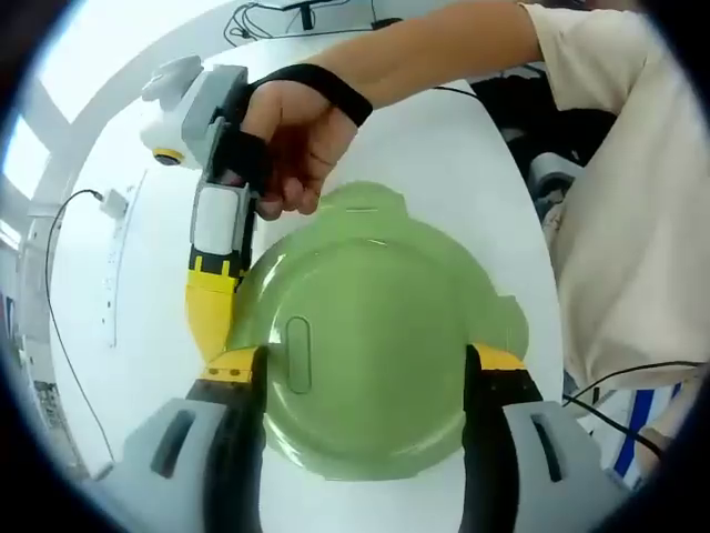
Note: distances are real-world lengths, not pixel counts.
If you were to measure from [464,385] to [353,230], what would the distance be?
105mm

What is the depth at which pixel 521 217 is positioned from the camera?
0.719ft

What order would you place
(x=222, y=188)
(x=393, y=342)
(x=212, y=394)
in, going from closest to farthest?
1. (x=212, y=394)
2. (x=222, y=188)
3. (x=393, y=342)

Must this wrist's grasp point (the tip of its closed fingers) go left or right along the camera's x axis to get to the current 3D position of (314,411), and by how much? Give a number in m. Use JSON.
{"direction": "left", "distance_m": 0.024}

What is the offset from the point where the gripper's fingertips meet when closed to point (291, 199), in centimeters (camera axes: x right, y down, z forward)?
(-4.2, -8.6, 1.7)

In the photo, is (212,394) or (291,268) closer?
(212,394)

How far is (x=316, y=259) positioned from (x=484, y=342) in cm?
10.6

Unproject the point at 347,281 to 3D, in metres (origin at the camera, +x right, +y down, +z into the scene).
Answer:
(-0.008, 0.014, 0.125)

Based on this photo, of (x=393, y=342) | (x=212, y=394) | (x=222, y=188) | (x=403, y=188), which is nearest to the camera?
(x=212, y=394)

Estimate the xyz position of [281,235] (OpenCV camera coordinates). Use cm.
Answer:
(-7.7, -1.8, 21.3)

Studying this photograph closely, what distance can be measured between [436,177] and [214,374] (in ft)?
0.825

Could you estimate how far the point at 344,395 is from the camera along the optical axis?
0.355 feet

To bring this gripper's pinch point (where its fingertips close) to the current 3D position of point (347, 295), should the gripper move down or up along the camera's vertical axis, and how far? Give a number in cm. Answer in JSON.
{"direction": "up", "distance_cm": 2.9}

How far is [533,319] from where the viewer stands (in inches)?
7.31

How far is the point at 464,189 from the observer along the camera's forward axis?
0.228 metres

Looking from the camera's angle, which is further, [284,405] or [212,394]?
[284,405]

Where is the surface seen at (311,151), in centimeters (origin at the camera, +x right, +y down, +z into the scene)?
(-3.2, -6.5, 13.5)

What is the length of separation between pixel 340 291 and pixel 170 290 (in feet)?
0.707

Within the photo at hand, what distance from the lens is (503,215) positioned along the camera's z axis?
0.219 m

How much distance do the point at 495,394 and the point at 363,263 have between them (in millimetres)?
93

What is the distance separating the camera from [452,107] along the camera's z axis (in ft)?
0.896

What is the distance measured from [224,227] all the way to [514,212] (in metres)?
0.269

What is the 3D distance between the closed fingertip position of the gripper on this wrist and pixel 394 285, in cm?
3.9

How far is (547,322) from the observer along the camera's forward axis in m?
0.184

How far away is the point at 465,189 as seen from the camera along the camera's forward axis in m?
0.228

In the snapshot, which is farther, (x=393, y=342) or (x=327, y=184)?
(x=327, y=184)

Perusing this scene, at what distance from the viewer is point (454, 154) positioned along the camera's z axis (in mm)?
243
